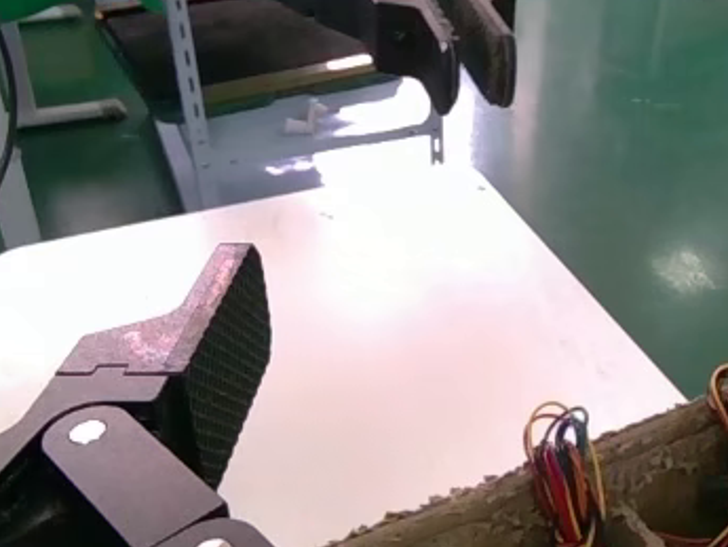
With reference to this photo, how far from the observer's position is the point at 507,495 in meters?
0.426

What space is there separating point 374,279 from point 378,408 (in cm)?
19.6

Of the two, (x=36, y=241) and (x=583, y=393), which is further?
(x=36, y=241)

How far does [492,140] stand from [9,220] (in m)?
1.508

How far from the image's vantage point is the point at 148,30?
215.3 centimetres

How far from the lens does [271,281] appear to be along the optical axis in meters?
1.032

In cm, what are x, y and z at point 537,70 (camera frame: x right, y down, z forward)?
(61.2, -71.3, 316.2)

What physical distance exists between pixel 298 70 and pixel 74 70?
124.2 cm

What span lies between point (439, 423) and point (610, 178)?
1889 millimetres

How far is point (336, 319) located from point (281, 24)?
1.392m

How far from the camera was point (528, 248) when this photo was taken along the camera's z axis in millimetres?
1067

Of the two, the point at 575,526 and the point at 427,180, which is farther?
the point at 427,180

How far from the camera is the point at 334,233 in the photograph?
109.9cm

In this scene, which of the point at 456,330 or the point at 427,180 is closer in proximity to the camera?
the point at 456,330

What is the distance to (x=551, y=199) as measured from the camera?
99.02 inches

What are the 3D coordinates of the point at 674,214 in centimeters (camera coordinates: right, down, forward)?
(84.8, -16.0, 242.1)

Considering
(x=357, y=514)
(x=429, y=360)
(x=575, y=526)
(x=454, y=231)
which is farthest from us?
(x=454, y=231)

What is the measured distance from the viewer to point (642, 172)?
2.601 meters

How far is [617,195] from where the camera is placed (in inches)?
98.92

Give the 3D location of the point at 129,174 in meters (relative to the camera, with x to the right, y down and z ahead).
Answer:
(-0.586, -0.258, 2.465)

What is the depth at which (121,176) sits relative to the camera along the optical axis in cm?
246.8

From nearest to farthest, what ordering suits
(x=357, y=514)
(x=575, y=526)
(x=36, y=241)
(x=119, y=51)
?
(x=575, y=526) → (x=357, y=514) → (x=36, y=241) → (x=119, y=51)

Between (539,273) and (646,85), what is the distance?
2.261m
